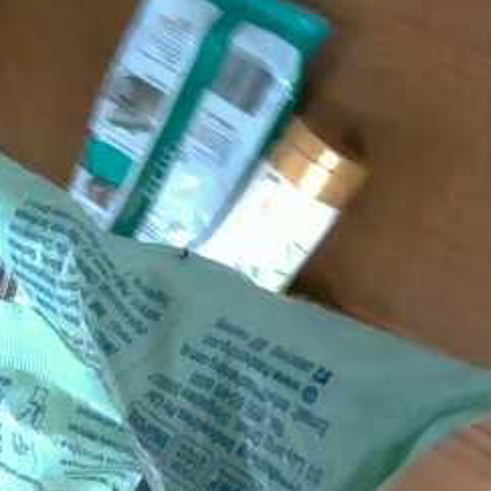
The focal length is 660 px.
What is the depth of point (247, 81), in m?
0.387
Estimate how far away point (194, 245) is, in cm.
40.5
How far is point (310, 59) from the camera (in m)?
0.383
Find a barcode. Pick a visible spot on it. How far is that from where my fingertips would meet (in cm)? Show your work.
Where the fingertips would meet: at (237, 487), depth ~ 9.5 cm
Barcode: at (241, 83), depth ~ 38.8 cm
Ahead = object depth - fingertip depth = 38.8 - 9.5 = 29.3 cm
Right of the fingertips ~ 0.2 cm
Down from the fingertips ~ -13.1 cm
Straight-line distance = sqrt(ahead**2 + right**2 + down**2) = sqrt(29.3**2 + 0.2**2 + (-13.1)**2) = 32.1 cm
